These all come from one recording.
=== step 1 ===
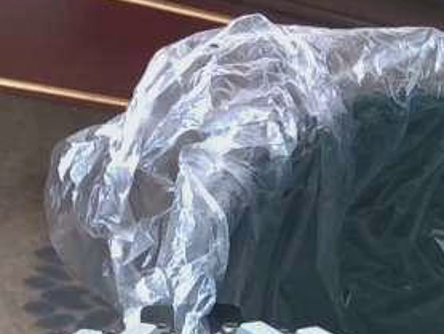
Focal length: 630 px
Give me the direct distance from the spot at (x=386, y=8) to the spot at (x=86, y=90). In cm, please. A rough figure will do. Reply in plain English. The spot at (x=386, y=8) and the spot at (x=86, y=90) are 25 centimetres apart.
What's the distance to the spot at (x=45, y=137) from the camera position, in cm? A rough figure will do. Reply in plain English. The camera sees the spot at (x=45, y=137) at a depth of 97 centimetres.
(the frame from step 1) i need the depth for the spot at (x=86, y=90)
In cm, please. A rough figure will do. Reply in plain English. The range from the camera to the spot at (x=86, y=90) is 51 centimetres.
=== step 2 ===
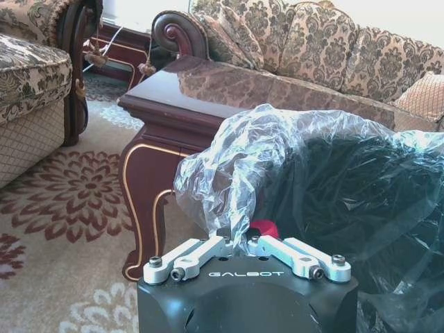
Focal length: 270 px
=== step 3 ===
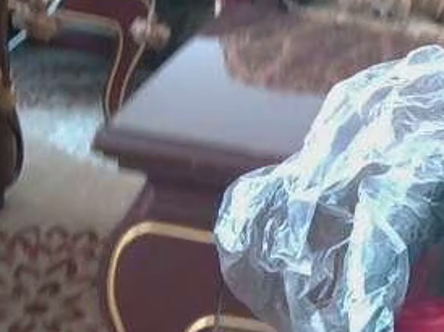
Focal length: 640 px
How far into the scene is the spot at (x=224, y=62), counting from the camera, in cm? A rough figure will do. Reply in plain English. Along the camera's viewing axis, the spot at (x=224, y=62) is 82 centimetres out.
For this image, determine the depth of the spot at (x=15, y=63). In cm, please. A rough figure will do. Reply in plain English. The camera is separated from the spot at (x=15, y=63) by 240 centimetres.
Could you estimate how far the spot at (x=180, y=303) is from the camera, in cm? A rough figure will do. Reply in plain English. The z-distance from the camera to the spot at (x=180, y=303) is 64 centimetres.
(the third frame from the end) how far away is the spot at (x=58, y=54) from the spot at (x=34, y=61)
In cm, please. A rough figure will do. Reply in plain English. The distance separating the spot at (x=34, y=61) and the spot at (x=58, y=54) is roughly 2 centimetres.
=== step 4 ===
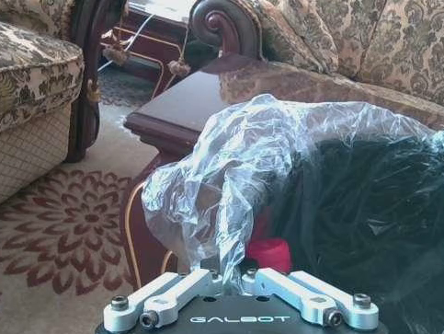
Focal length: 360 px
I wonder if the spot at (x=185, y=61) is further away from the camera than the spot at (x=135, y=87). nope
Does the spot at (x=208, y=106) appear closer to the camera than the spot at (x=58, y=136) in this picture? yep
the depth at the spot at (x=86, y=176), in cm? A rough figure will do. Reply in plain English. The camera is separated from the spot at (x=86, y=176) by 123 centimetres.
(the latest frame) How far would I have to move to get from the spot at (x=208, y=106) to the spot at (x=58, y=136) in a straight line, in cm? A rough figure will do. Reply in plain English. Straight-line distance, the spot at (x=208, y=106) to the spot at (x=58, y=136): 72 centimetres.
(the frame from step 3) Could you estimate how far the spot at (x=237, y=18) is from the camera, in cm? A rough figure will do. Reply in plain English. The spot at (x=237, y=18) appears at a camera distance of 114 centimetres.
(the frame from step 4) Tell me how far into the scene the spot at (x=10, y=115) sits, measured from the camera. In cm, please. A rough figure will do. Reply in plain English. The image puts the spot at (x=10, y=115) at a depth of 74 centimetres.
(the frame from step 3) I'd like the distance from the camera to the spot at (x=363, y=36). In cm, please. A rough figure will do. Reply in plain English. The spot at (x=363, y=36) lies at roughly 117 centimetres from the camera.
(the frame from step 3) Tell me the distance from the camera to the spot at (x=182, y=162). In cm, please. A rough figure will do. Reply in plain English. The distance from the camera to the spot at (x=182, y=162) is 55 centimetres.
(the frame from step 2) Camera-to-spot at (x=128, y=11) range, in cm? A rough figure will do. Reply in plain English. The spot at (x=128, y=11) appears at a camera distance of 221 centimetres.
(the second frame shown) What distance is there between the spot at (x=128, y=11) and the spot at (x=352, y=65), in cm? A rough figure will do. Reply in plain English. The vector from the spot at (x=128, y=11) to the spot at (x=352, y=65) has a length of 185 centimetres.
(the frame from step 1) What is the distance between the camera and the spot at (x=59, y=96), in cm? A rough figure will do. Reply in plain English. Along the camera's viewing axis, the spot at (x=59, y=96) is 50 centimetres out.
